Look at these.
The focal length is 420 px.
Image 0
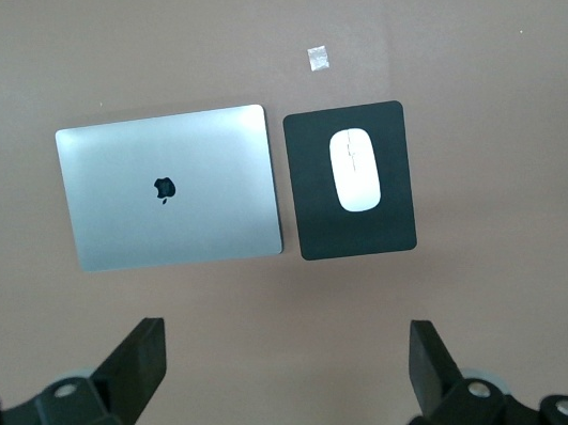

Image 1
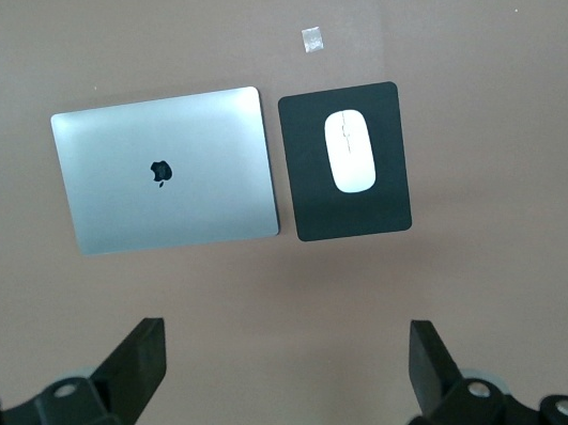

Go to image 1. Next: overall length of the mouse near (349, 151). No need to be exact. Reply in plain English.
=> Maybe 113 millimetres.
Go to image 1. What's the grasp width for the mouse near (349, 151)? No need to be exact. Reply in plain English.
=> About 59 millimetres across.
